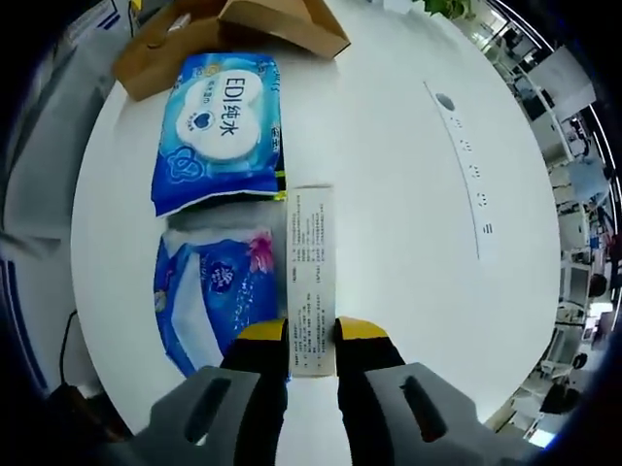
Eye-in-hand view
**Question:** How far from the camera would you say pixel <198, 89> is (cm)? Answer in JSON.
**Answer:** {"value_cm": 13.5}

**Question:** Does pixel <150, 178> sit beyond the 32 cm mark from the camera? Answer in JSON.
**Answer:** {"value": false}

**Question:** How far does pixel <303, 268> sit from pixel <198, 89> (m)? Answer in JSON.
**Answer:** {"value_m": 0.183}

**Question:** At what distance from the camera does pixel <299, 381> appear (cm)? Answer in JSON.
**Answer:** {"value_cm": 15.8}

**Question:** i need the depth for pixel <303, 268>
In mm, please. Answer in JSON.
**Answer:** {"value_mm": 111}

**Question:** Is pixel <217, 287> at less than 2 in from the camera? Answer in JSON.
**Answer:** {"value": false}

